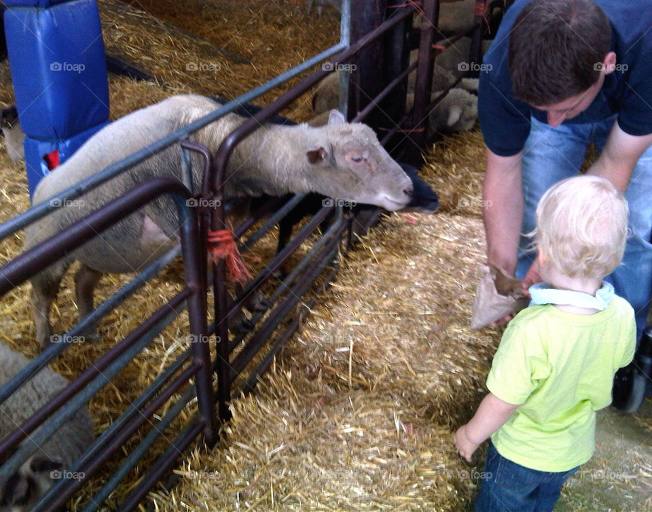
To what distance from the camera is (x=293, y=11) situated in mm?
8461

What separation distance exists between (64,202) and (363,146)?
185 cm

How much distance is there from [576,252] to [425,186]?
6.53 ft

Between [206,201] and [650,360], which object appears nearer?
[206,201]

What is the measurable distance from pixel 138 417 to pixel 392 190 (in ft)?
5.91

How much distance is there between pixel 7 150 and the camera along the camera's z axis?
5.10m

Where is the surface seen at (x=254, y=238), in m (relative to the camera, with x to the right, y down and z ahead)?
(-0.32, -0.08, 2.71)

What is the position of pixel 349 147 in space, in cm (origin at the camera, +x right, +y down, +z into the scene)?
(12, -56, 310)

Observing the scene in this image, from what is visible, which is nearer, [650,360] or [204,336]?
[204,336]

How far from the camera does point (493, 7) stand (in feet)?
23.5

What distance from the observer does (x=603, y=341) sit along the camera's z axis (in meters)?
1.76

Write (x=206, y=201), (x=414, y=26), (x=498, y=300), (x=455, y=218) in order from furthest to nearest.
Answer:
1. (x=414, y=26)
2. (x=455, y=218)
3. (x=498, y=300)
4. (x=206, y=201)

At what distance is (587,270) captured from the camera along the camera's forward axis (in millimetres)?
1653

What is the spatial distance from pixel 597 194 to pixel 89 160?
7.08 feet

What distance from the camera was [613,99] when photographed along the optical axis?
2285mm

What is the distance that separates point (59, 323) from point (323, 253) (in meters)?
1.56

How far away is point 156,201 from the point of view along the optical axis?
265cm

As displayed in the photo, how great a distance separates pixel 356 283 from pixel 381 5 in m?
1.78

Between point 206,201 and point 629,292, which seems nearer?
point 206,201

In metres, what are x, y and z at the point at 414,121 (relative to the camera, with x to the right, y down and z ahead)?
(0.70, -1.06, 4.71)

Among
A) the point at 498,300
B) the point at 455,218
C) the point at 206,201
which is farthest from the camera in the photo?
the point at 455,218

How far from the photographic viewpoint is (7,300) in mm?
3520

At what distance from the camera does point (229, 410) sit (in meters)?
2.68
